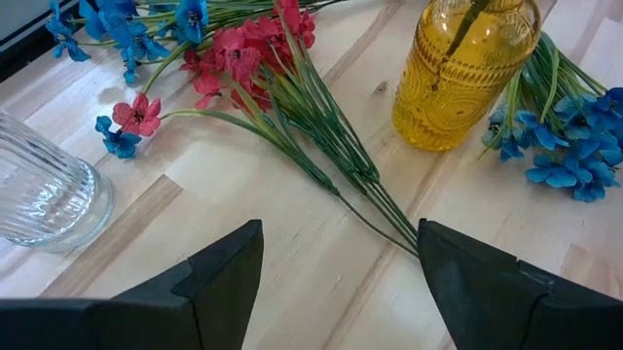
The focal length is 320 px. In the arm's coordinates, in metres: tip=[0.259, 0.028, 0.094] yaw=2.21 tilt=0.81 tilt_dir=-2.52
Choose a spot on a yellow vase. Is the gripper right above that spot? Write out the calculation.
Yellow vase: at (457, 72)
Going straight down, the gripper lands at: (327, 280)
Gap right in the picture ≈ 0.070 m
Gap up in the picture ≈ 0.100 m
Picture right, in the arm's axes = (cos(yaw), sin(yaw)) = (cos(2.21), sin(2.21)) = (-0.597, 0.803)
Picture up, in the arm's axes = (-sin(yaw), cos(yaw)) = (-0.803, -0.597)
Move = gap right × picture right + gap up × picture up = 0.070 × (-0.597, 0.803) + 0.100 × (-0.803, -0.597) = (-0.122, -0.003) m
New position = tip + move = (0.259, 0.028) + (-0.122, -0.003) = (0.137, 0.025) m
Distance to move = √((-0.122)² + (-0.003)²) = 0.122 m
Lined up (within 0.02 m)? 0.122 ≥ 0.02, so no
